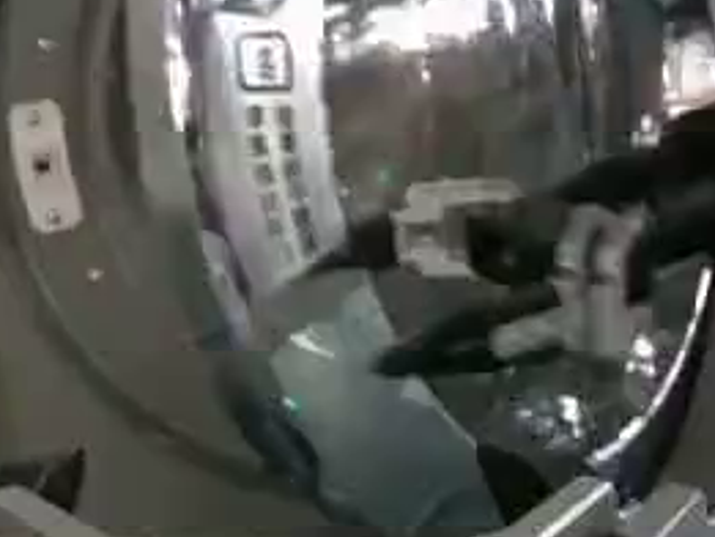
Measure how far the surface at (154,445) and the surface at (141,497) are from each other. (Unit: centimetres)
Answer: Approx. 3.7 centimetres
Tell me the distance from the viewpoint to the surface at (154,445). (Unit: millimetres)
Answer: Approx. 612 millimetres
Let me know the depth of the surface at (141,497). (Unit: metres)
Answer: Approx. 0.610 metres
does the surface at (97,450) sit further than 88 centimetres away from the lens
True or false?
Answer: False
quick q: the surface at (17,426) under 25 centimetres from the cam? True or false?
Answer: False
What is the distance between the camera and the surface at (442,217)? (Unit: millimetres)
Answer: Approx. 388 millimetres
